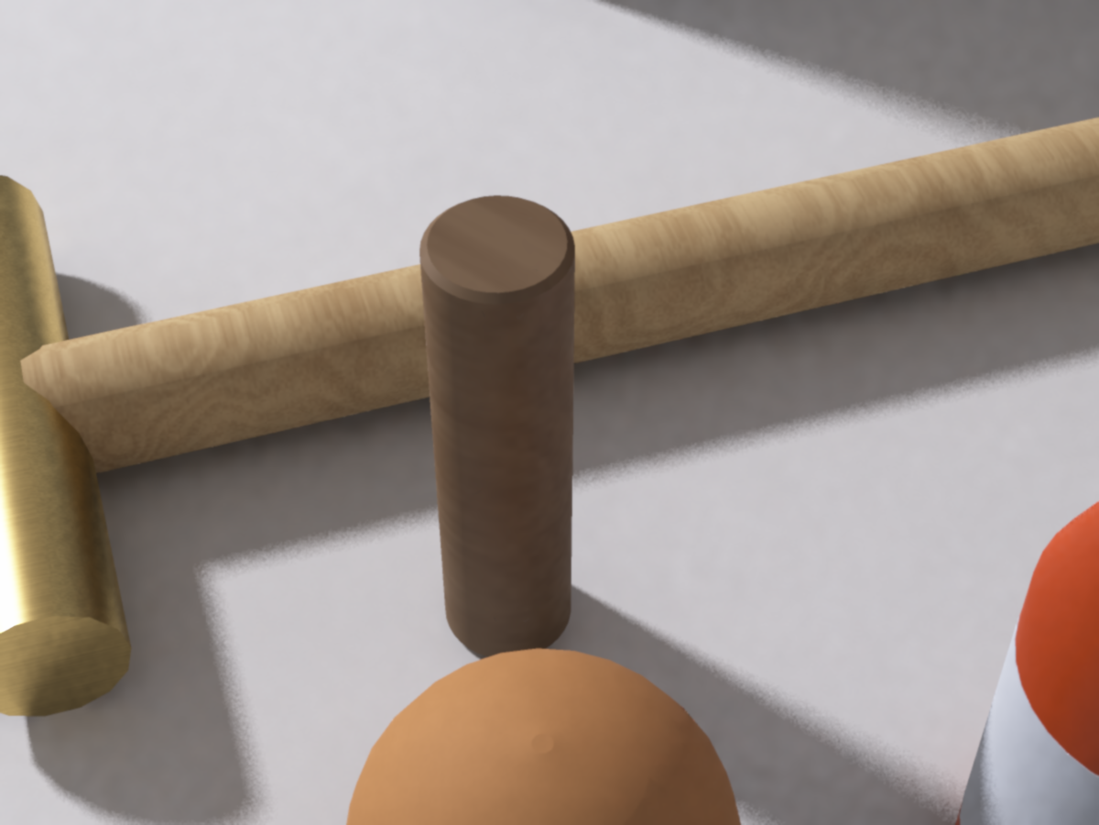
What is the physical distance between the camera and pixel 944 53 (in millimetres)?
441

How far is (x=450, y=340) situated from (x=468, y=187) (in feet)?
0.465

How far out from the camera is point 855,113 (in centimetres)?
42.7

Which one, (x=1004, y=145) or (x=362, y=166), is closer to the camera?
(x=1004, y=145)

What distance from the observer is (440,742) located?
259mm

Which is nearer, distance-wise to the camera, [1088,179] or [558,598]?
[558,598]

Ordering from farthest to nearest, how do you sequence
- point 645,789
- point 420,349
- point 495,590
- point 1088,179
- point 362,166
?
point 362,166, point 1088,179, point 420,349, point 495,590, point 645,789

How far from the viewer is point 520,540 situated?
30.6 cm

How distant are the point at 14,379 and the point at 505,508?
98mm

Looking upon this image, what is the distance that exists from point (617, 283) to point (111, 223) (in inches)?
4.49

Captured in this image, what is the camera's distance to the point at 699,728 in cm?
27.5

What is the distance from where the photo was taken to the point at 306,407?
0.352 meters

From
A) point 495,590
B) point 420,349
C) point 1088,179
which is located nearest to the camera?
point 495,590

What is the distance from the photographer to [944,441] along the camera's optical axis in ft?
1.196

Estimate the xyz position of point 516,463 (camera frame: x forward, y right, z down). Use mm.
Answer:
(292, -5, 8)

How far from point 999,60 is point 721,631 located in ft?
0.566

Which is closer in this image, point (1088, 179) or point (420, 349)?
point (420, 349)

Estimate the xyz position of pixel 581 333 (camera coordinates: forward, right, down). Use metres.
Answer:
(0.361, 0.006, -0.015)

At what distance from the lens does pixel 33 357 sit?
345mm

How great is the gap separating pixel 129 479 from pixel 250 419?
0.090ft

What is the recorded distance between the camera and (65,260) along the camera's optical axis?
39.7 cm

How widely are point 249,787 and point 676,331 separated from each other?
118mm

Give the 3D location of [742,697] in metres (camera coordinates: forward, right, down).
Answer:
(0.327, 0.033, 0.048)
